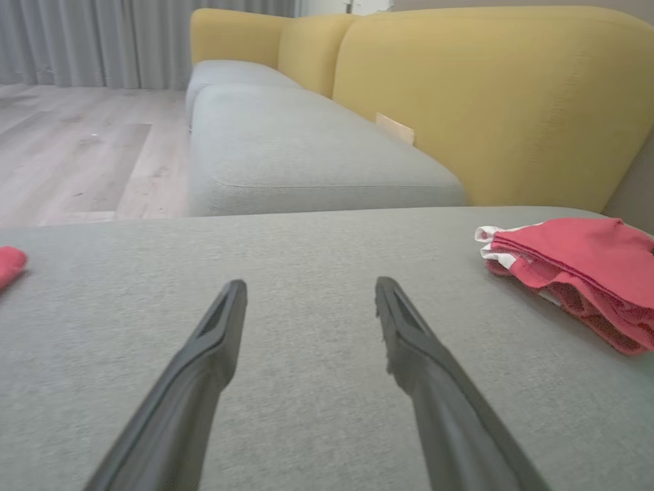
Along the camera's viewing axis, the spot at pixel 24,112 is 201.3 centimetres out.
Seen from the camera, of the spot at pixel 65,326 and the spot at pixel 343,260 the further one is the spot at pixel 343,260.
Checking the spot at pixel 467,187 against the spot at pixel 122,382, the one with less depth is the spot at pixel 122,382.
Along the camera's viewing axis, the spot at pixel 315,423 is 17.2 centimetres out.
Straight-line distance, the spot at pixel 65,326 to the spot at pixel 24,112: 270.6 centimetres.
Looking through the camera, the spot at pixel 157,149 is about 167.8 centimetres away.
